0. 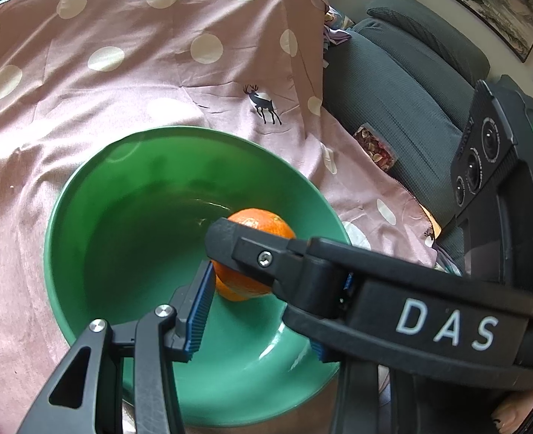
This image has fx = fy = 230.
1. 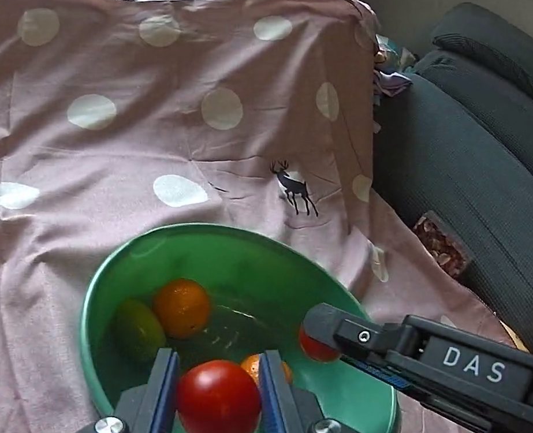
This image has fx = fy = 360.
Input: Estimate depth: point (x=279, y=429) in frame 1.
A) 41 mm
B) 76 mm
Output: B
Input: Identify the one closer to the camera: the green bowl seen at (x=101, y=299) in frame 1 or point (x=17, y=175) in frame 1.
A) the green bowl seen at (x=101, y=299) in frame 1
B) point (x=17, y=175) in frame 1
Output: A
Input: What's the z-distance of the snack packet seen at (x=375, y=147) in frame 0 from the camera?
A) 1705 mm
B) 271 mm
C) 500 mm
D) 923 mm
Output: C
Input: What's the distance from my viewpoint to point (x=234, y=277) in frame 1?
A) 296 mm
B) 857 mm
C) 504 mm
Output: A
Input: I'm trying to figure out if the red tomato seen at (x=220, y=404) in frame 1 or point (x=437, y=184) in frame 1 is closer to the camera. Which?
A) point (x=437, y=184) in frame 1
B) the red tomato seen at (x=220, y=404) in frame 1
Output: B
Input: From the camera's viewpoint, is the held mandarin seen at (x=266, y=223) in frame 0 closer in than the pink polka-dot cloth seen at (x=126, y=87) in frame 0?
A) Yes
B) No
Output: A
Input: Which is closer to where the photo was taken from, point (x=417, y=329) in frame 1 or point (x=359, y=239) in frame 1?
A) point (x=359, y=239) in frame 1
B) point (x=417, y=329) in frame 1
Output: B
